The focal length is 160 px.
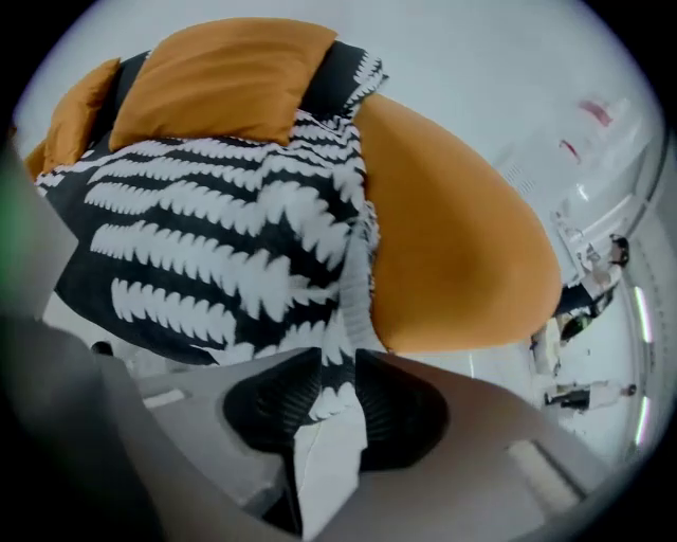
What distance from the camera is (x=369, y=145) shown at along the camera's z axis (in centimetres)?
20.0

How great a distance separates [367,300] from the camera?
0.130m

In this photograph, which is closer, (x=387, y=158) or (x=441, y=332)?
(x=441, y=332)

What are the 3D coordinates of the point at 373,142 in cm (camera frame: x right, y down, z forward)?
(5.1, -18.4, 19.2)

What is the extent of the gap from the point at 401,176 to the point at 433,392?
166 millimetres

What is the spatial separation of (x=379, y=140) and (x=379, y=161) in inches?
1.86

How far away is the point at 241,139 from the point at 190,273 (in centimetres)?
26.2

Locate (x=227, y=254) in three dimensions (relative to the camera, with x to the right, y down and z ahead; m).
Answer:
(-0.106, -0.015, 0.135)

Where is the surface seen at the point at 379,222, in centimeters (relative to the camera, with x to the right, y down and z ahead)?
(3.9, -4.5, 14.9)

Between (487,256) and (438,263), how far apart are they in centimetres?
2.9

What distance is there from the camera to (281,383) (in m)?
0.067

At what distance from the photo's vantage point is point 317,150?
22.9cm

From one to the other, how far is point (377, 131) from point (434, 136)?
0.342 ft

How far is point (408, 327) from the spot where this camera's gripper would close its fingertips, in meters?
0.059

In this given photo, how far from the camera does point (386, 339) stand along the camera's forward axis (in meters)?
0.122

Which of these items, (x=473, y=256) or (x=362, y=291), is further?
(x=362, y=291)

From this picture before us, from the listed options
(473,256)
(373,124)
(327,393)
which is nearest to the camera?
(473,256)

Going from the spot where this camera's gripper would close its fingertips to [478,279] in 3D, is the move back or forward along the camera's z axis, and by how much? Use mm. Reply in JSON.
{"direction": "back", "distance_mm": 37}

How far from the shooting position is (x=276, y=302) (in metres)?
0.117

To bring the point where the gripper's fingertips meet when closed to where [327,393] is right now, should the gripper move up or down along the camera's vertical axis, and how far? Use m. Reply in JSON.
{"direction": "down", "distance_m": 0.063}

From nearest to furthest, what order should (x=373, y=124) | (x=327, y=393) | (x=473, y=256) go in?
(x=473, y=256)
(x=327, y=393)
(x=373, y=124)

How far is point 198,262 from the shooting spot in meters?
0.128

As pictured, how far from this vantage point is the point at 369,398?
0.316 feet

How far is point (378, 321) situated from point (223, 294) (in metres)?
0.140

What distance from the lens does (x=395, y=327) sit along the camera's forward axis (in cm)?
11.6

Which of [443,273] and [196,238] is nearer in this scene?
[443,273]

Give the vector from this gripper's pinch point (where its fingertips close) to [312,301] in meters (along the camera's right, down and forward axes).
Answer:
(-0.015, -0.027, 0.024)
